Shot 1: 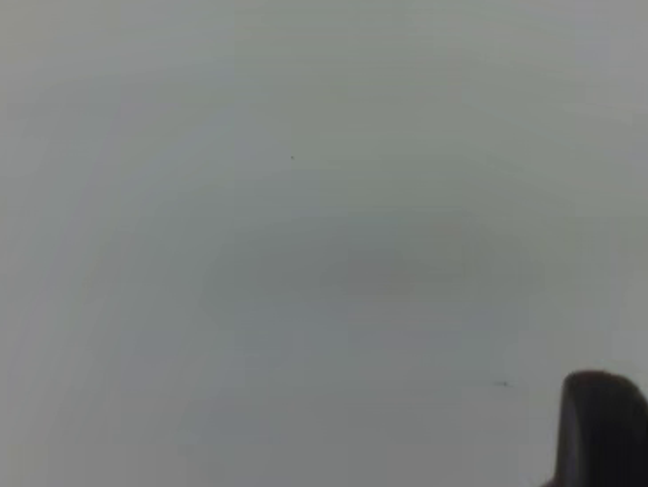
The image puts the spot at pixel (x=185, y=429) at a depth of 47.5 cm.
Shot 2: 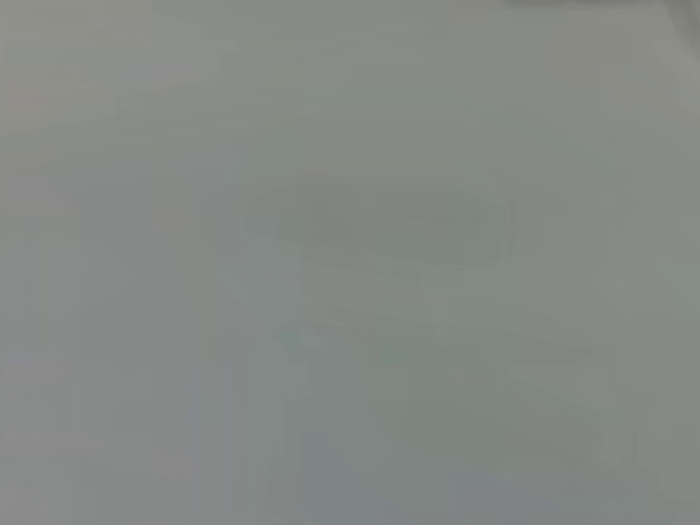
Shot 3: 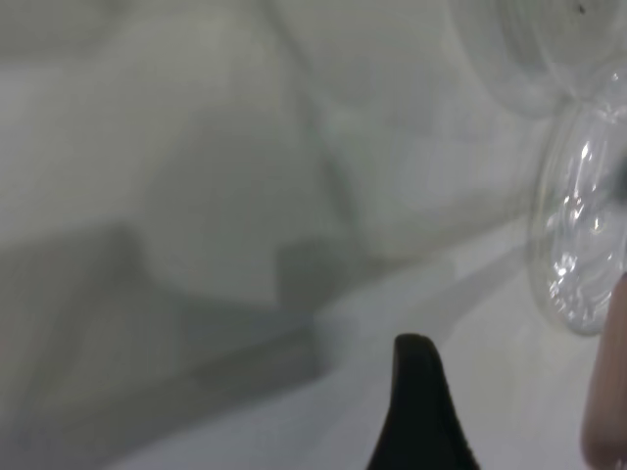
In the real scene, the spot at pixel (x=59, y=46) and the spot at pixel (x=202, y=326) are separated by 5.9 cm, point to point.
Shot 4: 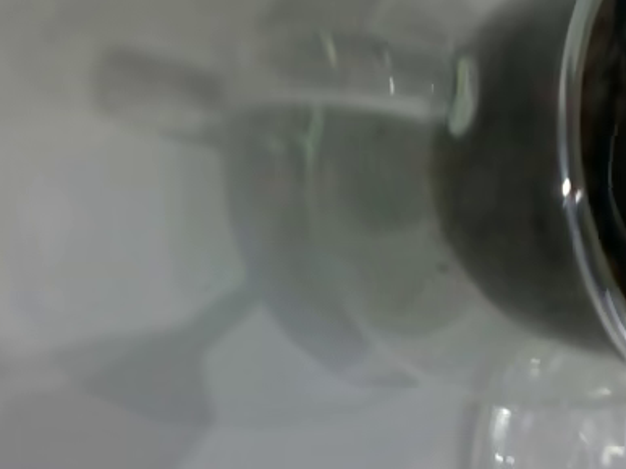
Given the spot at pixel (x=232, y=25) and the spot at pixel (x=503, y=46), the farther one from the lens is the spot at pixel (x=232, y=25).
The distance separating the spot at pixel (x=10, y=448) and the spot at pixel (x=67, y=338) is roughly 2.3 cm.
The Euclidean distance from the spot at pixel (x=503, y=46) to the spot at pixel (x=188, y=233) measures 7.9 cm.
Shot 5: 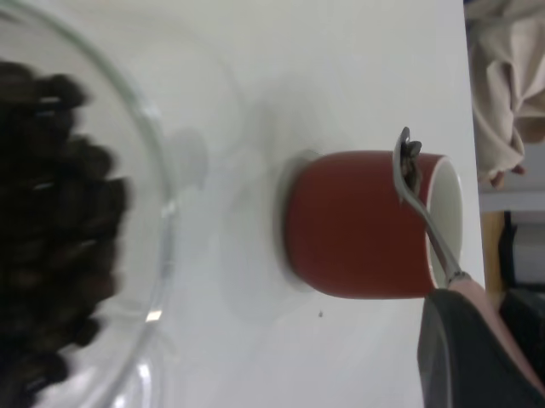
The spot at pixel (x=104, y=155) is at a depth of 12.0 cm.
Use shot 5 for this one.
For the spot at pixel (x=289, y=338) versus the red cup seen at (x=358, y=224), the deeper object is the spot at pixel (x=289, y=338).
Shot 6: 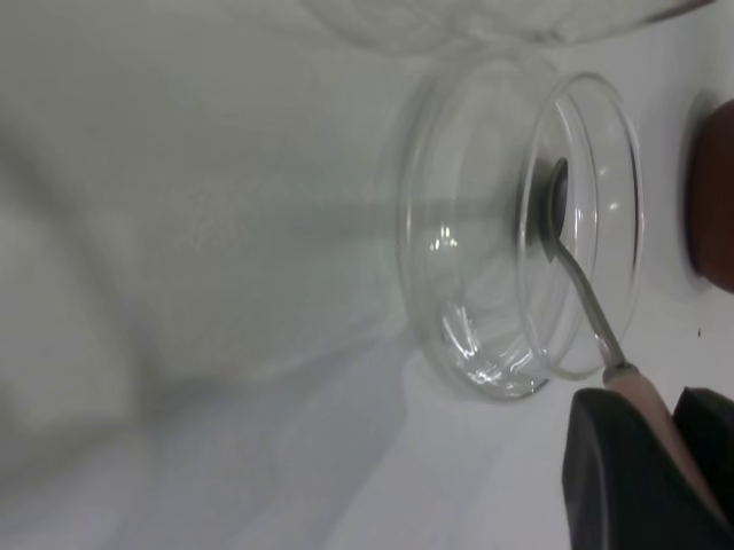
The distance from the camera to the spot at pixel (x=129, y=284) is 11.7 cm.
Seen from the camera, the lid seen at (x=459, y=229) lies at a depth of 19.2 cm.
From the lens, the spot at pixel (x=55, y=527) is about 11.0 cm away.
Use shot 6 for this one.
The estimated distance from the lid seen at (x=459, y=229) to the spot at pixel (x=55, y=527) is 12.2 cm.
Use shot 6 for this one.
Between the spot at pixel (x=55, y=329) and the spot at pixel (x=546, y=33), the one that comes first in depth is the spot at pixel (x=55, y=329).
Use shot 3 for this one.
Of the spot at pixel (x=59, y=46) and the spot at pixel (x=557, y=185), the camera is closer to the spot at pixel (x=59, y=46).
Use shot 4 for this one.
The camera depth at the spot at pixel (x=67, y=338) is 19.9 cm.
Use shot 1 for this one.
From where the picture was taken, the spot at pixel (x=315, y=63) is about 54.6 cm away.
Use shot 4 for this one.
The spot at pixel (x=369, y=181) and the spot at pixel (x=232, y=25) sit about 5.1 cm from each other.
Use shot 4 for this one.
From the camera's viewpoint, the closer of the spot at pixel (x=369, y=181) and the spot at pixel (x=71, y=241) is the spot at pixel (x=71, y=241).
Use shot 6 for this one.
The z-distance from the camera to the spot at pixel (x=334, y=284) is 15.5 cm.
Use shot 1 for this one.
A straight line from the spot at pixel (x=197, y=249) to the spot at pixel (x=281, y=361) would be 6.8 cm long.
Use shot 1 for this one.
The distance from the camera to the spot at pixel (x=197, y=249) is 50.9 cm.
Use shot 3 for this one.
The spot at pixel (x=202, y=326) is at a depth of 12.6 cm.
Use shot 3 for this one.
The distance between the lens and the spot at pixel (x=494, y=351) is 20.9 cm.
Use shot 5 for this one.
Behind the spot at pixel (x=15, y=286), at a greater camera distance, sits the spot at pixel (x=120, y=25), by 11.3 cm.
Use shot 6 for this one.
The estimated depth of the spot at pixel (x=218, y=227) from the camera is 13.0 cm.
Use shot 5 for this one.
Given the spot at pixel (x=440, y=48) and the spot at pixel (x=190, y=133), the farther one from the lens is the spot at pixel (x=440, y=48).
